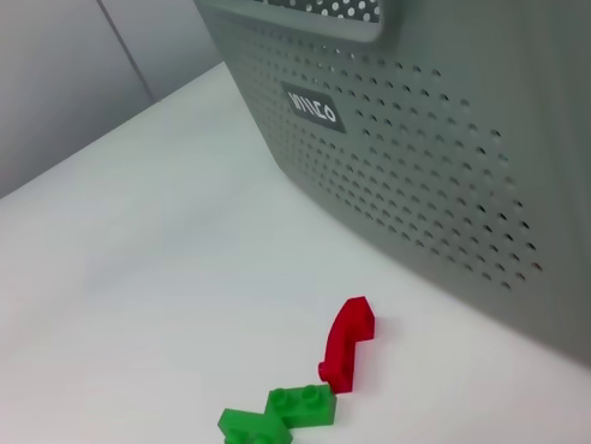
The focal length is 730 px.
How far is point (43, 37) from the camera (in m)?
0.788
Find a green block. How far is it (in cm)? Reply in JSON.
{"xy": [276, 408], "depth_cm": 34.5}
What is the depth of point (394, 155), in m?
0.321
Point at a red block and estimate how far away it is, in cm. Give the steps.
Pixel: (345, 343)
Edges: (330, 386), (366, 298)
Apparent span = √((366 − 330)² + (386 − 298)²) = 95 px
Physical span ≈ 4.8 cm
Depth = focal length × physical span / apparent span = 730 × 4.8 / 95 = 36.9 cm
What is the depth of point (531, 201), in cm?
25.8
